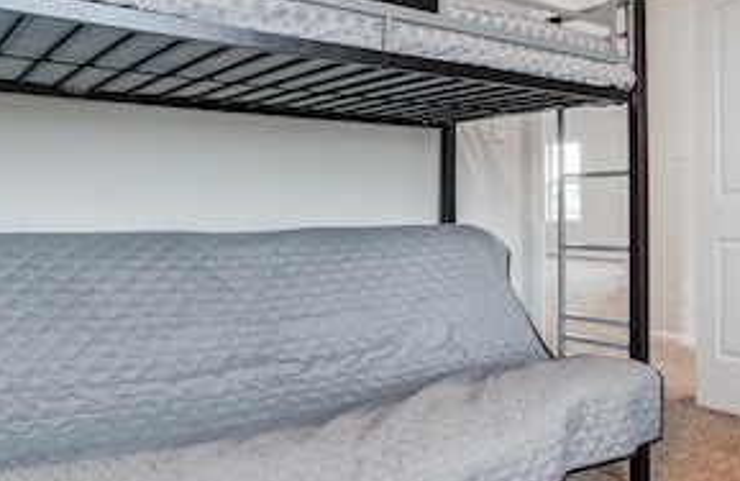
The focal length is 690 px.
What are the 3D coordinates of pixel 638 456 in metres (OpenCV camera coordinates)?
(0.77, 0.61, 1.89)

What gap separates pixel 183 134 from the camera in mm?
2416

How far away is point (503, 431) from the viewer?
58.2 inches

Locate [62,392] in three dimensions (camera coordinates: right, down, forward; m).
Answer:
(-0.62, 0.31, 1.64)

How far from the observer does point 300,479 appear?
127cm

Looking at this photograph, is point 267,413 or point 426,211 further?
point 426,211

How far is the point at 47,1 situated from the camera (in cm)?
126

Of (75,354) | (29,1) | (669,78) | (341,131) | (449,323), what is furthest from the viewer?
(669,78)

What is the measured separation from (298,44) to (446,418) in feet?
2.84

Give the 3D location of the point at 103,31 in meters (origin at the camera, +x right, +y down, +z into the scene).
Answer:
(-0.49, -0.41, 1.44)

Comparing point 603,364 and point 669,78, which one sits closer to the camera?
point 603,364

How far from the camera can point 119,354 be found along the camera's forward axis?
1.73 metres

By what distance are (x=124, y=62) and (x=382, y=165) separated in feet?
3.95

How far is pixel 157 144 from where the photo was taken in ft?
7.80

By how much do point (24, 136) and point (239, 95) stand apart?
0.60 metres

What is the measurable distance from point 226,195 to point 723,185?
2.04m

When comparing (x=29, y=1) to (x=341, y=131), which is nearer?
(x=29, y=1)

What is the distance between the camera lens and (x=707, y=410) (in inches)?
112

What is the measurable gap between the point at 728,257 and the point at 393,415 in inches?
77.1

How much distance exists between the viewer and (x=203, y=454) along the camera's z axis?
142 cm

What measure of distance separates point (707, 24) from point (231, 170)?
2095 millimetres

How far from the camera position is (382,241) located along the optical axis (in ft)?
7.34

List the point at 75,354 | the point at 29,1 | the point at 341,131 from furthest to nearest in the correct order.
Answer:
1. the point at 341,131
2. the point at 75,354
3. the point at 29,1
